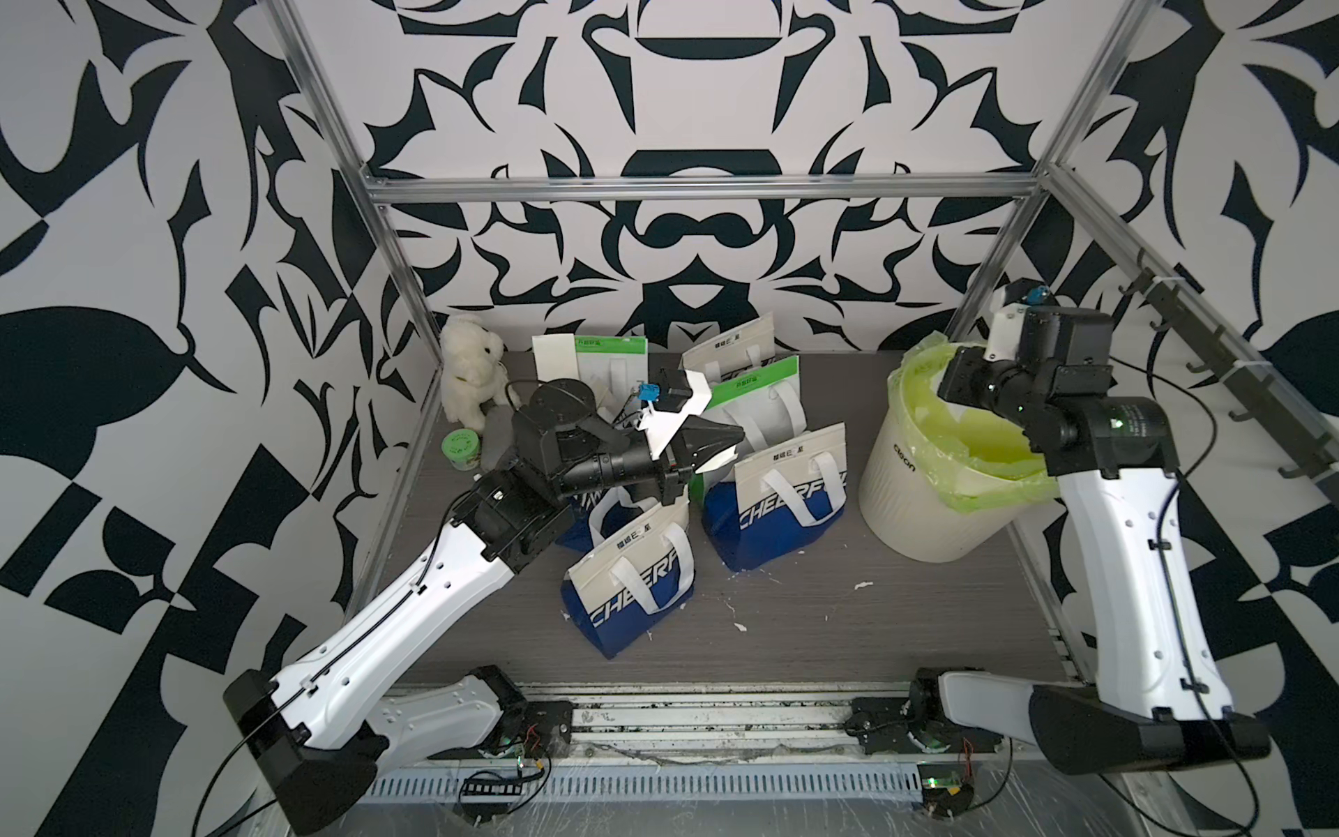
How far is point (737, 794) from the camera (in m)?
0.702
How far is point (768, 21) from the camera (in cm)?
77.8
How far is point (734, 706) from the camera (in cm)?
78.2
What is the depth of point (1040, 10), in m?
0.777
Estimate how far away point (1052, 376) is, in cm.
47.2
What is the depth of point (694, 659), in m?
0.822
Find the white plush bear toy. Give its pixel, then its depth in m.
(474, 372), 0.975 m
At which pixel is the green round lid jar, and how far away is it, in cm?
(462, 450), 100.8 cm
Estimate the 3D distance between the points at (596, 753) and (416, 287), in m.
0.946
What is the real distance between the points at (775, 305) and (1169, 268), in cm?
65.6
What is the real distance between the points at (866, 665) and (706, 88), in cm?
94.4
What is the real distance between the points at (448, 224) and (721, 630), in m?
0.902
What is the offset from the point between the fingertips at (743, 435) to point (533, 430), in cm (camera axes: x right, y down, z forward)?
-19.1, -1.1, -12.9
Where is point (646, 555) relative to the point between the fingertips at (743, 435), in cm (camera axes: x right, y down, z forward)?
-11.0, 16.6, 13.3
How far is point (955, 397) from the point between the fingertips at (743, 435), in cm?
25.5
